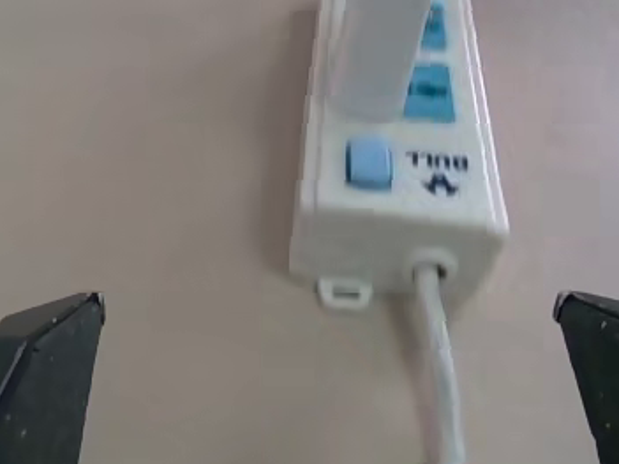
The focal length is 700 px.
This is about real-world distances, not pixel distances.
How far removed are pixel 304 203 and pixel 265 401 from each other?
0.182 ft

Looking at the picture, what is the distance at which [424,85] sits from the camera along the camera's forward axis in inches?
9.07

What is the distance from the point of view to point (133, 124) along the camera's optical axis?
0.254m

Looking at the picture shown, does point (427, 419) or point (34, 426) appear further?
point (427, 419)

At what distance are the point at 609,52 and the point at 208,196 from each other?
19.5cm

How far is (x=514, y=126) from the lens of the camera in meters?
0.276

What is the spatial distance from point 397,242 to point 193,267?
0.063 m

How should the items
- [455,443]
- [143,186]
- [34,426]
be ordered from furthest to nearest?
1. [143,186]
2. [455,443]
3. [34,426]

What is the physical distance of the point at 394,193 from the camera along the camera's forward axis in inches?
7.78

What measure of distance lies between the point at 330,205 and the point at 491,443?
3.04 inches

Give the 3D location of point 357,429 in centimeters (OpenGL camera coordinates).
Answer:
(1.3, -5.3, -18.5)

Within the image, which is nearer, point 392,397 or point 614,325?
point 614,325

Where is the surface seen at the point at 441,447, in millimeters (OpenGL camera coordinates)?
(34, -56, -180)

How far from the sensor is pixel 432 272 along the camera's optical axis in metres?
0.204

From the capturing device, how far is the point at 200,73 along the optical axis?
0.277 meters

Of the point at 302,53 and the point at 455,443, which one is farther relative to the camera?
the point at 302,53

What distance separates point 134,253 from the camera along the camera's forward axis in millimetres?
215

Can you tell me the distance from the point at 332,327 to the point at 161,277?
0.177ft

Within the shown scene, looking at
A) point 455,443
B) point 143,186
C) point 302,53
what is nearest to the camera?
point 455,443

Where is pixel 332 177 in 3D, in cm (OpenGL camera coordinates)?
(0.6, 1.5, -19.9)

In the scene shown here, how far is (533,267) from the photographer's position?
0.229 m

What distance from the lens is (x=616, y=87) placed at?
11.80 inches

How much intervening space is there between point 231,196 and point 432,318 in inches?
3.16
